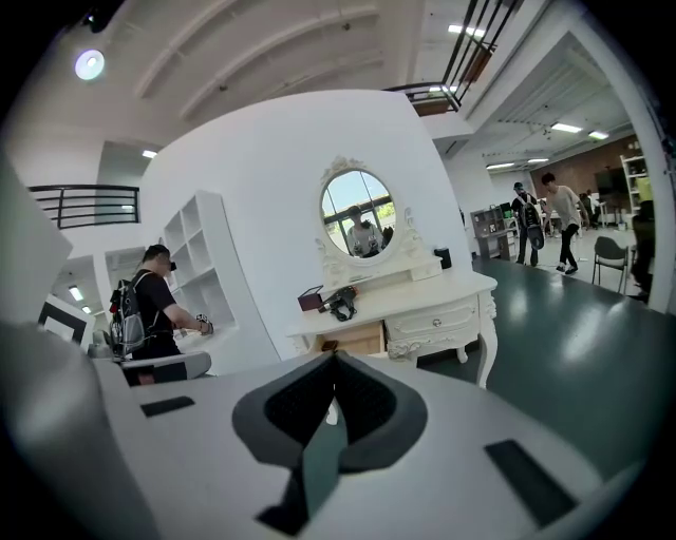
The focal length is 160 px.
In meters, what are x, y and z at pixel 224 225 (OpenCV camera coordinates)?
(-0.923, -0.398, 1.092)

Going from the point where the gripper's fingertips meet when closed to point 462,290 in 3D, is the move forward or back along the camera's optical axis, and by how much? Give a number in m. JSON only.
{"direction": "forward", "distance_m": 0.410}

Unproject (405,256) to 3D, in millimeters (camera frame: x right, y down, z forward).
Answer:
(391, -104, 895)

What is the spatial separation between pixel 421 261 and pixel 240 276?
1.298 meters

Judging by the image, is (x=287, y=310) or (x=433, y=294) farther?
(x=287, y=310)

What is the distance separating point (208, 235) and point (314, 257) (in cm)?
79.1

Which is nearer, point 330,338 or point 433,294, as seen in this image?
point 433,294

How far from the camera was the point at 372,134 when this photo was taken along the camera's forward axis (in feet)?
2.563

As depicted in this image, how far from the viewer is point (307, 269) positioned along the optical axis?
3.517ft

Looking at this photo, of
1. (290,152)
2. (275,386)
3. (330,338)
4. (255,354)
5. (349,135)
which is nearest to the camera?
(275,386)

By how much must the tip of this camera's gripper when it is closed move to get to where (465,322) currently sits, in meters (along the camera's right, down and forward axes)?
(0.495, 0.132, 0.400)

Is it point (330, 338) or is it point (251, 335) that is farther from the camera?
point (251, 335)

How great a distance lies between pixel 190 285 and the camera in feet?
3.714

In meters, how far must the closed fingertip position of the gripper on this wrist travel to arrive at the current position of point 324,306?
0.705

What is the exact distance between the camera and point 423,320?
55.4cm

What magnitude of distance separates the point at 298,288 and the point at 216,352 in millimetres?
693

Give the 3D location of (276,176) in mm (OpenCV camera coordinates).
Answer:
(-433, -677, 955)

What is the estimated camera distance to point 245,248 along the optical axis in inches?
44.78

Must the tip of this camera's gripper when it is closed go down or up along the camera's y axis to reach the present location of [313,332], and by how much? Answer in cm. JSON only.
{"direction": "down", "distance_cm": 19.6}

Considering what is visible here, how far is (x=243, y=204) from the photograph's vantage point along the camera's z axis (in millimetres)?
1056

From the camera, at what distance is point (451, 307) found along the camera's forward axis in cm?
51.0

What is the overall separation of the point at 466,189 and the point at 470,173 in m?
0.385

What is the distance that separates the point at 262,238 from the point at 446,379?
4.065 feet

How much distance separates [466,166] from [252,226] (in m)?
3.871

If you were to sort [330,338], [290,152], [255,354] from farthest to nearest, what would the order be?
[255,354] → [290,152] → [330,338]

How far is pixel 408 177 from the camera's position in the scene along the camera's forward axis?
809 mm

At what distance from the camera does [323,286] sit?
1.027 metres
